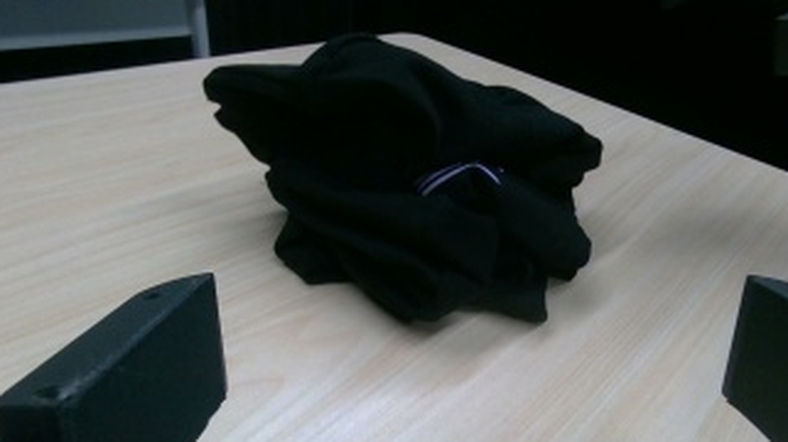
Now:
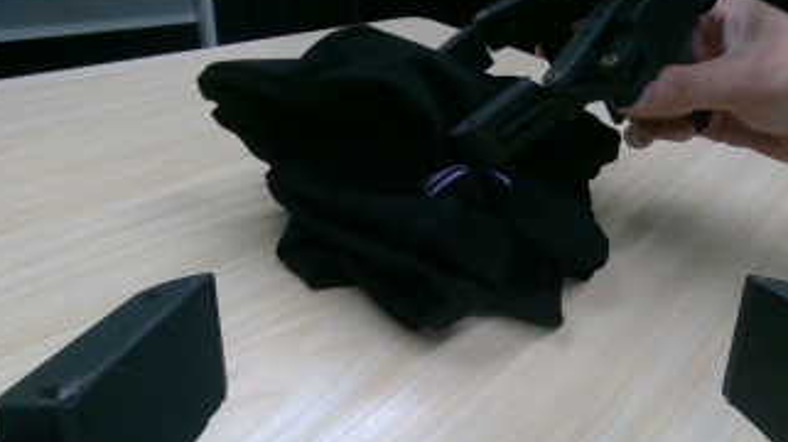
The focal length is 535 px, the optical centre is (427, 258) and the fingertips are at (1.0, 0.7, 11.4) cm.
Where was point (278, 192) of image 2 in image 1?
[278, 191]
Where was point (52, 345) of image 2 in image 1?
[58, 332]
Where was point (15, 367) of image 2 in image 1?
[23, 352]
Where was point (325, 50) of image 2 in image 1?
[327, 55]
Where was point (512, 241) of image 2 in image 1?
[500, 239]
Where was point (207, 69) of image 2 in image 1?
[212, 73]
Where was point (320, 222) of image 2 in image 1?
[317, 219]
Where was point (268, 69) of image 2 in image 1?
[272, 73]
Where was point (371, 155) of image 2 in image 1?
[368, 157]
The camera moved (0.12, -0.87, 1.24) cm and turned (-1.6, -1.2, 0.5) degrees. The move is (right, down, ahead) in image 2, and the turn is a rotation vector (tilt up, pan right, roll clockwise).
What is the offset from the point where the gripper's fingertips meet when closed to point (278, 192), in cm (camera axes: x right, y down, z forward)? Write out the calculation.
Match in image 1: (278, 191)
Lens distortion: small
Corrected for the turn = (278, 191) rotated by (1.6, 1.2, -0.5) degrees = (289, 177)
Shift in y = 177 - 192 = -15 px
Pixels from centre = 177 - 258 = -81 px
Depth = (focal length × move down - pixels from centre × move ahead) / shift = (535 × (-0.87) - (-81) × 1.24) / (-15) = (-465.45 - (-100.44)) / (-15) = -365.01 / (-15) = 24.3 cm
Right of the camera = (x - centre x) × depth / focal length = (278 - 427) × 24.3 / 535 = -6.8 cm
Down from the camera = (y - centre y) × depth / focal length = (192 - 258) × 24.3 / 535 = -3.0 cm
Offset = (right, down, depth) - fingertips = (-6.8, -3.0, 24.3) - (1.0, 0.7, 11.4) = (-7.8, -3.7, 12.9) cm
Between the fingers? no
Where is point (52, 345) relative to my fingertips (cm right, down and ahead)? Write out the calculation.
Match in image 1: (58, 332)
Lens distortion: small
Corrected for the turn = (58, 332) rotated by (1.6, 1.2, -0.5) degrees = (76, 319)
Shift in y = 319 - 345 = -26 px
Pixels from centre = 319 - 258 = 61 px
Depth = (focal length × move down - pixels from centre × move ahead) / shift = (535 × (-0.87) - 61 × 1.24) / (-26) = (-465.45 - 75.64) / (-26) = -541.09 / (-26) = 20.8 cm
Right of the camera = (x - centre x) × depth / focal length = (52 - 427) × 20.8 / 535 = -14.6 cm
Down from the camera = (y - centre y) × depth / focal length = (345 - 258) × 20.8 / 535 = 3.4 cm
Offset = (right, down, depth) - fingertips = (-14.6, 3.4, 20.8) - (1.0, 0.7, 11.4) = (-15.6, 2.7, 9.4) cm
Between the fingers? no
